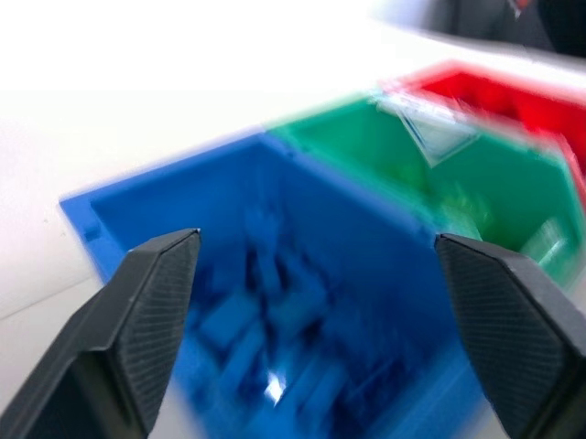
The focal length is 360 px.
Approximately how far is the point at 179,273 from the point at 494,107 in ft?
1.19

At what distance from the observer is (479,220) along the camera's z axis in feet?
0.83

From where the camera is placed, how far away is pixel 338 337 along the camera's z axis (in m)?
0.19

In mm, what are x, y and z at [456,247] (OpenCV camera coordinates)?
(41, 7, 90)

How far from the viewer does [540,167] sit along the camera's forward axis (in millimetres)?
227

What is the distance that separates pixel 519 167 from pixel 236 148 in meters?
0.18

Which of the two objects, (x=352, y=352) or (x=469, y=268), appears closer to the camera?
(x=469, y=268)

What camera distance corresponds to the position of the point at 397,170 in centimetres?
28.9

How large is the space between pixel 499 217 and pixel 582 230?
4.9 cm

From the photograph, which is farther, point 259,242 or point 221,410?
point 259,242

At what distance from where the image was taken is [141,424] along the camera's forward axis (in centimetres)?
6.5

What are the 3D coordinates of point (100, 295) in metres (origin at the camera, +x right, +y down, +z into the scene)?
(-0.035, 0.014, 0.065)

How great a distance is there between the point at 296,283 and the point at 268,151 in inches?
3.16

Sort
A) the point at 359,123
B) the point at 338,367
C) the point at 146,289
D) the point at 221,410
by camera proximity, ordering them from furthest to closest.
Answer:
the point at 359,123
the point at 338,367
the point at 221,410
the point at 146,289

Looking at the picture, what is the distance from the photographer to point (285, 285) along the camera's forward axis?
0.21 meters

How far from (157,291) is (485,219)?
0.809ft

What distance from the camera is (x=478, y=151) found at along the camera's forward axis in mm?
256

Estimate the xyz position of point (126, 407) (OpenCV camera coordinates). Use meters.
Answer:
(-0.029, 0.033, 0.062)

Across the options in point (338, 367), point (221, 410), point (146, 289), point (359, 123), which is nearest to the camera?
point (146, 289)

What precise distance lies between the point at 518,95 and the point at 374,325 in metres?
0.28

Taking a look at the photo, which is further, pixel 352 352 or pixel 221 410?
pixel 352 352

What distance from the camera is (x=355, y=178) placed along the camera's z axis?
7.55 inches

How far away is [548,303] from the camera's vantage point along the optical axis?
0.206 ft
